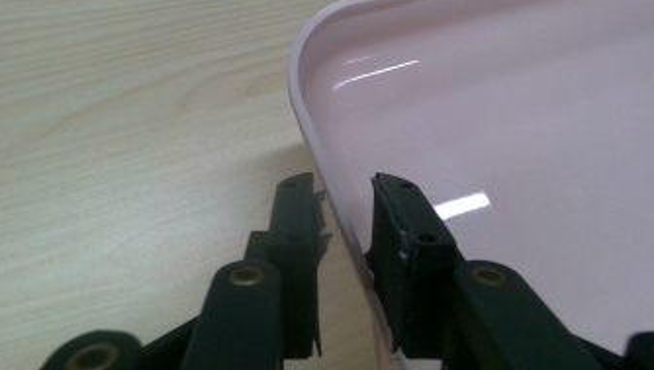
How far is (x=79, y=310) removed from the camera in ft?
0.600

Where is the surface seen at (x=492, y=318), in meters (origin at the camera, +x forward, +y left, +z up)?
(0.062, -0.023, -0.019)

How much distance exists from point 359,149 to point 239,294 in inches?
4.06

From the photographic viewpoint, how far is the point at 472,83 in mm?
174

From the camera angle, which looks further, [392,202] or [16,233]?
[16,233]

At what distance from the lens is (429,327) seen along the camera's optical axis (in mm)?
79

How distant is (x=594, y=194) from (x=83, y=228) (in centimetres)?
22.0

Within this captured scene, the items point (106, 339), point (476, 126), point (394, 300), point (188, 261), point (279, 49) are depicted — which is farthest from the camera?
point (279, 49)

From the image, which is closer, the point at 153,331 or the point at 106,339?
the point at 106,339

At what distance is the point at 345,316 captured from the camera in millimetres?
209

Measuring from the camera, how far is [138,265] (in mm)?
192

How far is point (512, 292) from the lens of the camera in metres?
0.067

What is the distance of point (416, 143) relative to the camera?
0.166m

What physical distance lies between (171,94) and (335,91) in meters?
0.093

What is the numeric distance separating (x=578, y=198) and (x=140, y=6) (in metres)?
0.222

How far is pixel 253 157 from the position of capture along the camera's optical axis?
212mm

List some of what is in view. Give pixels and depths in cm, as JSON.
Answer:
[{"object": "lid", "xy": [515, 102], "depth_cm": 17.6}]

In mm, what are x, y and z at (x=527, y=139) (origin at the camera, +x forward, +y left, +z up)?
(174, -80, 18)
